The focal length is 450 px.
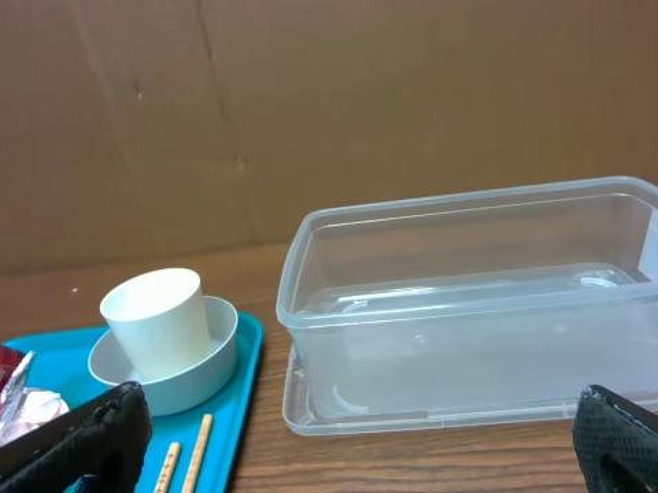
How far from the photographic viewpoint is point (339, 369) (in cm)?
30.3

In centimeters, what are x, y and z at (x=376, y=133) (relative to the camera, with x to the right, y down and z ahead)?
(6.3, -14.9, 58.1)

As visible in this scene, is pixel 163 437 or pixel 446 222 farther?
pixel 446 222

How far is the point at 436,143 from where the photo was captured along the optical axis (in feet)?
1.91

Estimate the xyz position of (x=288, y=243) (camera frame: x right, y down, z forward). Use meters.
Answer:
(-0.057, -0.005, 0.645)

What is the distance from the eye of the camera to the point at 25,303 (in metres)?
0.61

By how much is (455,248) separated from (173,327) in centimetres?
27.2

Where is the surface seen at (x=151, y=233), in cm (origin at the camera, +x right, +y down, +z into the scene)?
(-25.9, -1.9, 67.1)

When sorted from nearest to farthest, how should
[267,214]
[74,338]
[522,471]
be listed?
1. [522,471]
2. [74,338]
3. [267,214]

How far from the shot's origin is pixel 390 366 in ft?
0.98

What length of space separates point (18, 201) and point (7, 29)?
23.1 centimetres

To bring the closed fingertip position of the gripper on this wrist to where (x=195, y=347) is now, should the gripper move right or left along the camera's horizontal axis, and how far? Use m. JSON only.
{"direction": "left", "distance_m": 0.109}

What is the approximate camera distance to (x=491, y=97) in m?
0.55

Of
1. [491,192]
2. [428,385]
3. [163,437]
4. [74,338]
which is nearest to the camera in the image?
[428,385]

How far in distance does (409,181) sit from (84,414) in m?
0.56

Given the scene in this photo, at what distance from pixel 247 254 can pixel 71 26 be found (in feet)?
1.14

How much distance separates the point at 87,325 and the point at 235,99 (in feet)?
1.06

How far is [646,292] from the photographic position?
9.71 inches

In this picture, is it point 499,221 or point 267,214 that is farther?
point 267,214

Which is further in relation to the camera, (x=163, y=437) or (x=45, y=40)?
(x=45, y=40)

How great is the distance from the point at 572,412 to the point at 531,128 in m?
0.39

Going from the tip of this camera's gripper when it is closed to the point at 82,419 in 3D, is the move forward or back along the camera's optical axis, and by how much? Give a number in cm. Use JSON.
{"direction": "back", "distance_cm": 1.7}

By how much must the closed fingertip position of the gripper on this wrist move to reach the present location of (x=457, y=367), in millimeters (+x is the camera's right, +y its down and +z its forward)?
(80, 48, 200)

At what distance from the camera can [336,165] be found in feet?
1.98

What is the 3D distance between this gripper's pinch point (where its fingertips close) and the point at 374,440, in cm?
23.9

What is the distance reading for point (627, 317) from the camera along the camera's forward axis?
0.26 metres

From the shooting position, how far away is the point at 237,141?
1.965ft
